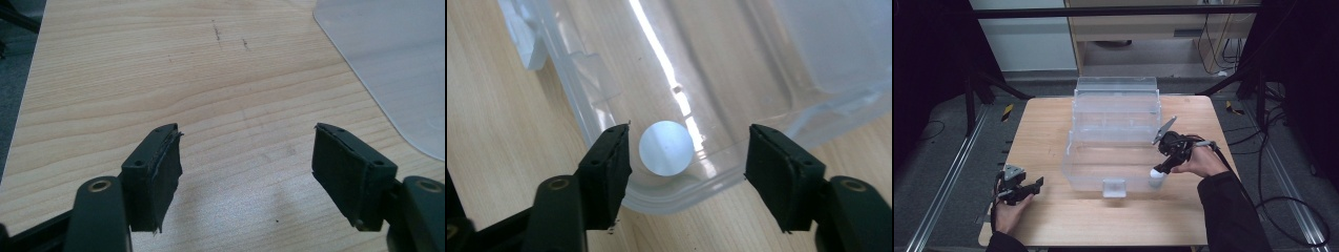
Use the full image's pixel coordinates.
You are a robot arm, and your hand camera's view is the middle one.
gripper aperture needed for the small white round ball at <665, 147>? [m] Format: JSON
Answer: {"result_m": 0.039}
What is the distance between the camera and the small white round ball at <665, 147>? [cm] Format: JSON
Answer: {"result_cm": 16.1}
